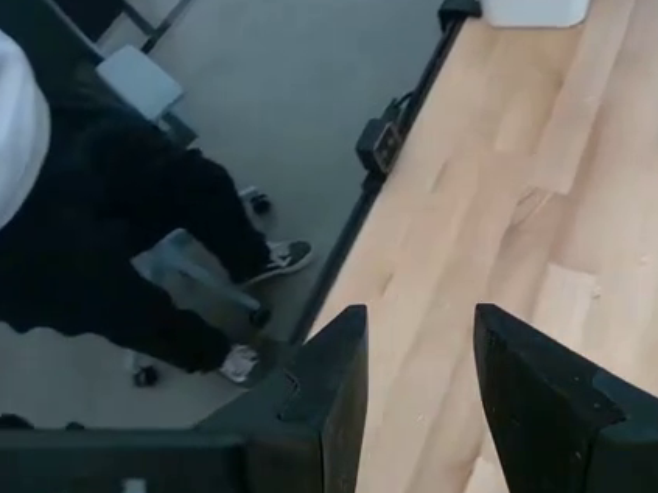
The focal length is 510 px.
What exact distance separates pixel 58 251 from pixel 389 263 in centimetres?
56.8

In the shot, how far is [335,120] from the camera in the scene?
173.4cm

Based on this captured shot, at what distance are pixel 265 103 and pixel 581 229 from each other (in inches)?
63.00

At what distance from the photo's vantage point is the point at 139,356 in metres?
1.588

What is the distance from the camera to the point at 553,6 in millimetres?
564

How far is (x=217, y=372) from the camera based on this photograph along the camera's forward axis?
4.727ft

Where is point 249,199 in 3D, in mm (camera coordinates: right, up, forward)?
(-255, 153, 1676)

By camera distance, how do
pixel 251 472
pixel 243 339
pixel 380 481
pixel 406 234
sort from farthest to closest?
1. pixel 243 339
2. pixel 406 234
3. pixel 380 481
4. pixel 251 472

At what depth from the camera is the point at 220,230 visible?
3.978ft

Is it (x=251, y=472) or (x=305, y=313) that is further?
(x=305, y=313)

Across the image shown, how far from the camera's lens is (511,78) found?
22.82 inches

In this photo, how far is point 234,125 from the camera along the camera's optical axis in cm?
191.0

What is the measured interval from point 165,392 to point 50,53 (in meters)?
0.938

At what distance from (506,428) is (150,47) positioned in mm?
2556

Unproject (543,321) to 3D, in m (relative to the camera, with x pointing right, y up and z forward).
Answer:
(0.197, -0.069, 0.444)

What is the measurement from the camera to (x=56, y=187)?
80.8 cm

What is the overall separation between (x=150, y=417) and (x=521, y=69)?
1.374m

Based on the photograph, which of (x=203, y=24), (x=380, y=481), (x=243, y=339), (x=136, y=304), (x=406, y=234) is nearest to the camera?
(x=380, y=481)

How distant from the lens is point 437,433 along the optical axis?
435 mm

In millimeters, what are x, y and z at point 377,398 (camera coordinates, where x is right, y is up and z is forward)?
(46, -141, 467)

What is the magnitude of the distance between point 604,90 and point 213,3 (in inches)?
86.20

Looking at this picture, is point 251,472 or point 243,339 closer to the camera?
point 251,472

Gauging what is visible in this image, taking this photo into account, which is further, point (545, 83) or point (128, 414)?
point (128, 414)
